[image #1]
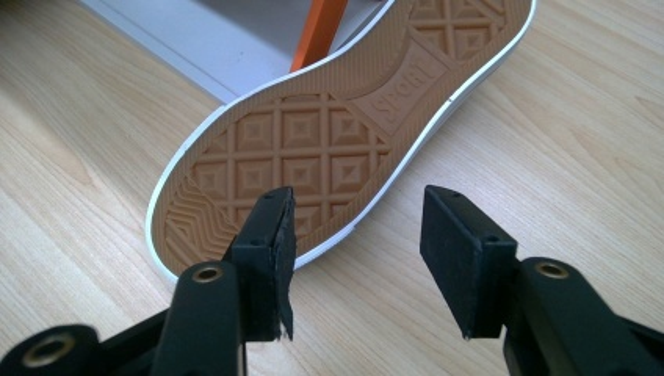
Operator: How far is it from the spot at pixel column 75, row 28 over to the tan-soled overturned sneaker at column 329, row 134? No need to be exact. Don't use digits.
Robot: Two hundred forty-two millimetres
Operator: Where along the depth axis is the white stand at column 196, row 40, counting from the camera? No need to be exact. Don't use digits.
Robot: Two hundred forty-nine millimetres
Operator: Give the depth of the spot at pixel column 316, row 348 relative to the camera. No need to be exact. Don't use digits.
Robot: One hundred ninety-one millimetres
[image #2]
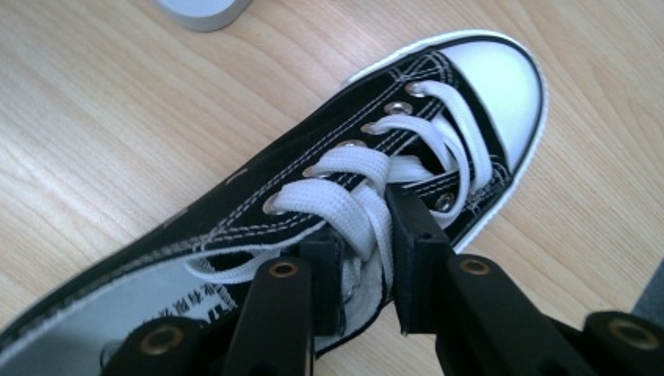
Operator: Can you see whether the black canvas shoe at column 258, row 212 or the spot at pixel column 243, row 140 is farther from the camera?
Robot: The spot at pixel column 243, row 140
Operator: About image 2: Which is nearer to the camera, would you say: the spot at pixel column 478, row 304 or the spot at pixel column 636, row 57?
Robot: The spot at pixel column 478, row 304
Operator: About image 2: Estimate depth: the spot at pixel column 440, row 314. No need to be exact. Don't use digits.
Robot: Seventy-four millimetres
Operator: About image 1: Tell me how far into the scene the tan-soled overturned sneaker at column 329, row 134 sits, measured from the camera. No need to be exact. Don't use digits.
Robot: One hundred seventy-three millimetres
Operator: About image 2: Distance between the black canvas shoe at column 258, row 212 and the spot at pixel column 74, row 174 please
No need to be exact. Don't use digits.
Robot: One hundred eighteen millimetres
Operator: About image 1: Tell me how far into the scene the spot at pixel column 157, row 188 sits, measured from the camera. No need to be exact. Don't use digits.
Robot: One hundred seventy-eight millimetres
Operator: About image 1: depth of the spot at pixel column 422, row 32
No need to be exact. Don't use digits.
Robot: One hundred eighty-one millimetres
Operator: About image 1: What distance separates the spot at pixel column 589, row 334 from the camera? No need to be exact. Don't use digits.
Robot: Fifty-two millimetres
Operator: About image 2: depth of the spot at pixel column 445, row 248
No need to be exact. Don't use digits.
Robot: Seventy-four millimetres
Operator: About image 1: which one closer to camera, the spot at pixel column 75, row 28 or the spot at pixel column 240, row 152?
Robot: The spot at pixel column 240, row 152
